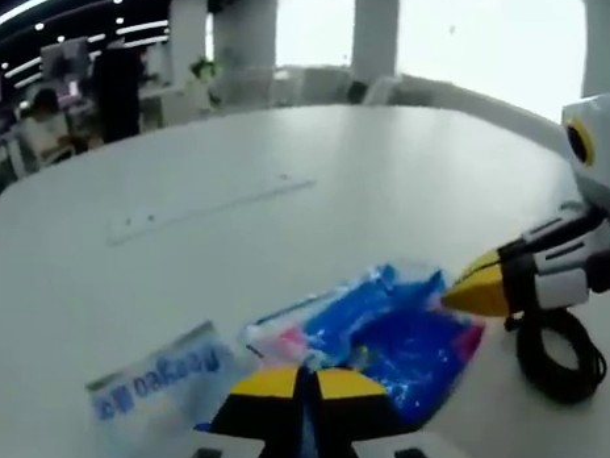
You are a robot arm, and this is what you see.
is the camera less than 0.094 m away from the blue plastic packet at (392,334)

No.

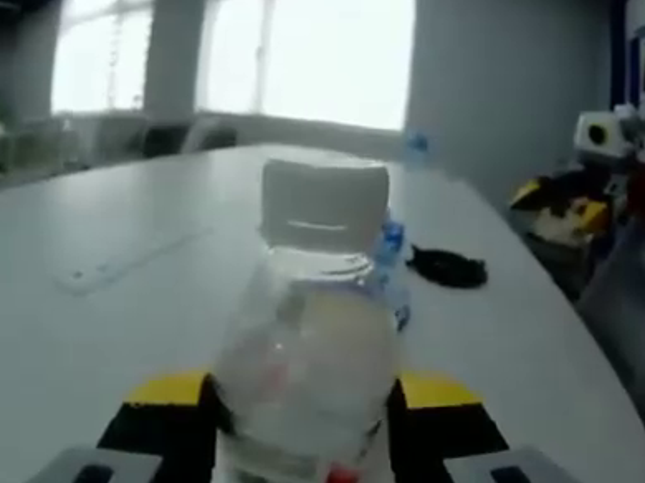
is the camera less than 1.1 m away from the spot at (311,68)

No.

